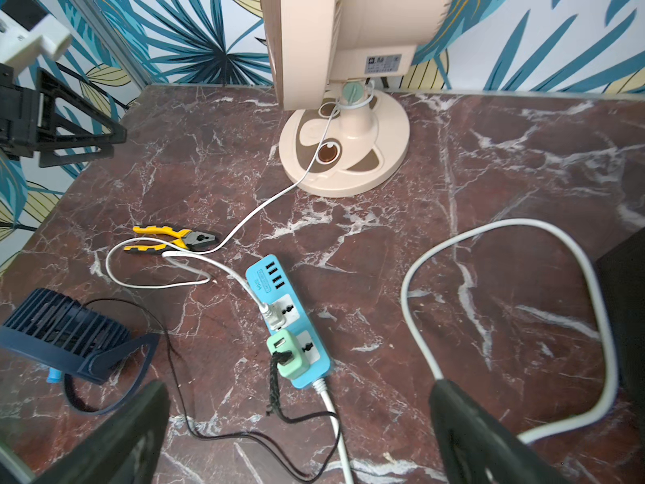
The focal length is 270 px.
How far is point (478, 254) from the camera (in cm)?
34.3
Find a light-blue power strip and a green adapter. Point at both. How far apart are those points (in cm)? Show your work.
Light-blue power strip: pixel (265, 274), depth ≈ 36.8 cm
Green adapter: pixel (281, 341), depth ≈ 27.6 cm
Offset in the image plane ≈ 5.8 cm
Depth offset = 36.8 − 27.6 = 9.2 cm
Straight-line distance = √(offset in the image plane² + depth offset²) = √(5.8² + 9.2²) = 10.9 cm
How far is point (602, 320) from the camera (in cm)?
27.6
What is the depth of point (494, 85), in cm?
46.6
